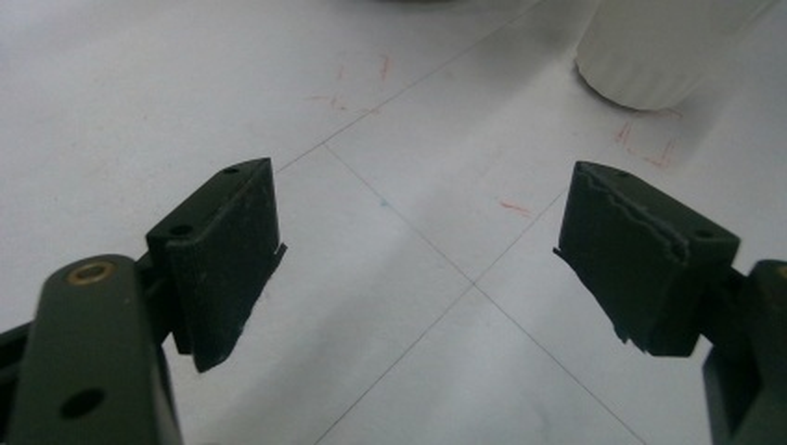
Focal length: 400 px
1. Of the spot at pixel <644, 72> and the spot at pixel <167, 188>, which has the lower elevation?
the spot at pixel <167, 188>
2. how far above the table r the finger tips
about 5.5 cm
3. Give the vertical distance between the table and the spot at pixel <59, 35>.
about 0.0 cm
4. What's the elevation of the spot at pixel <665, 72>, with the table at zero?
about 2.9 cm
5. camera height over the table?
about 14.6 cm
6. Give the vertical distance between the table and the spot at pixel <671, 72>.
about 2.9 cm
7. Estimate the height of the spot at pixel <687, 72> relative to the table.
about 3.0 cm
